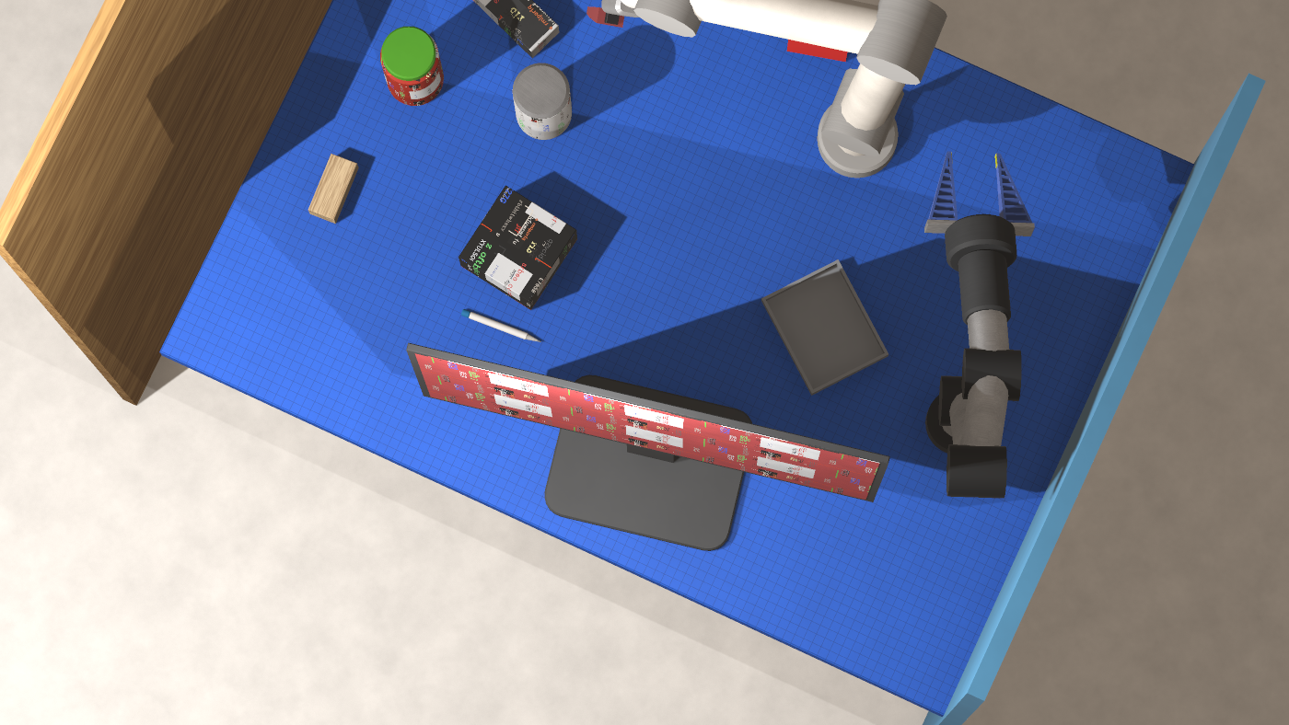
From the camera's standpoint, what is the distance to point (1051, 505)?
4.40 metres

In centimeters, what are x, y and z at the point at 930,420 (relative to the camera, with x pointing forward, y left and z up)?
(480.1, -33.0, -6.8)

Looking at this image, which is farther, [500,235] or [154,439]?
[154,439]

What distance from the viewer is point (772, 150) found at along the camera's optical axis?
4.89 metres

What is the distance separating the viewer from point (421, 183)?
4884 millimetres

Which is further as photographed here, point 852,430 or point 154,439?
point 154,439

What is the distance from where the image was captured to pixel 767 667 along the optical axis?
549.9 cm

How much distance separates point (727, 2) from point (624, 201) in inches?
21.02

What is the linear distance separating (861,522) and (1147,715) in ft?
2.74

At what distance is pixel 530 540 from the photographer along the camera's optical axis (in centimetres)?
552.7

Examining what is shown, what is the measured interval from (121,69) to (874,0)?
1.38 meters

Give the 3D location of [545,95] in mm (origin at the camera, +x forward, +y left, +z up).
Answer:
(4775, 114, 308)

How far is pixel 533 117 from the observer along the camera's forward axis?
4774 mm

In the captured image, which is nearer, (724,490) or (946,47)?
(724,490)

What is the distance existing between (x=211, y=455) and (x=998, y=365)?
139.6 centimetres

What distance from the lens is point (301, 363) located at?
485.0 cm

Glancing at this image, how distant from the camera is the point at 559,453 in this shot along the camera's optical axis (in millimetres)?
4821
